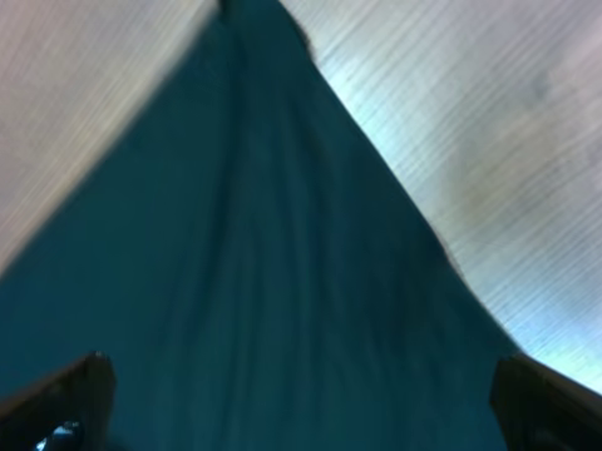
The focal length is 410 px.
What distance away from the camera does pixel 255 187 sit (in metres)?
0.302

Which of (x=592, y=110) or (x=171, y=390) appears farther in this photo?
(x=171, y=390)

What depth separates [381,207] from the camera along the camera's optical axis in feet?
0.932

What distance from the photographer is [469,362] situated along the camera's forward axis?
0.289m

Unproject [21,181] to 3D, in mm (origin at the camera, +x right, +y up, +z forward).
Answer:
(-243, 39, 351)

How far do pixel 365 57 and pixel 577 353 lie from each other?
246mm

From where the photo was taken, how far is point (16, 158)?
0.348 meters

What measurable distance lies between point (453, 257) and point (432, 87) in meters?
0.115

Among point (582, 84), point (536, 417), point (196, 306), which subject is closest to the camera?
point (536, 417)

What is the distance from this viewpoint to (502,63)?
25.3 cm

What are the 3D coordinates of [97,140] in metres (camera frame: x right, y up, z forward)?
(-0.165, 0.068, 0.328)

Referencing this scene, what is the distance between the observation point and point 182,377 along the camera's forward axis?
1.126ft

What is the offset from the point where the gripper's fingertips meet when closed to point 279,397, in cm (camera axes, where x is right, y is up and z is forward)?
(-1.8, -10.4, 23.2)

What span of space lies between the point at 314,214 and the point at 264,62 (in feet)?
0.373

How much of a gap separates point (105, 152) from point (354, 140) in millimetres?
200

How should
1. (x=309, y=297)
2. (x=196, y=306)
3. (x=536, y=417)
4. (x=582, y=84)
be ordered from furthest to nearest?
(x=196, y=306) > (x=309, y=297) > (x=582, y=84) > (x=536, y=417)

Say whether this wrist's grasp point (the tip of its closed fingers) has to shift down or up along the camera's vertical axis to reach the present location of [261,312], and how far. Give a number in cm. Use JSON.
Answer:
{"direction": "down", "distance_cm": 3.4}

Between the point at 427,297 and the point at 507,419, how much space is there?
20.4 cm

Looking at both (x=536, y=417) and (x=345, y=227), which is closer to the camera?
(x=536, y=417)

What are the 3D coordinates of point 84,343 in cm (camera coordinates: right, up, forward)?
(-19.3, -10.6, 36.2)

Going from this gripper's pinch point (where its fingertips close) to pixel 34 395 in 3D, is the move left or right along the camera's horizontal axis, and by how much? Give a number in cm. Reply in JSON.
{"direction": "left", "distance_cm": 4.6}

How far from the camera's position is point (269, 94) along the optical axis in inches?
11.37

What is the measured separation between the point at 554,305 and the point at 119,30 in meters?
0.370

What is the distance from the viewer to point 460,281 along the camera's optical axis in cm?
28.1

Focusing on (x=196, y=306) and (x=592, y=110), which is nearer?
(x=592, y=110)

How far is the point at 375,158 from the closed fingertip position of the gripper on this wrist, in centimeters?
20.8

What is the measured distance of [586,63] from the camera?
242mm
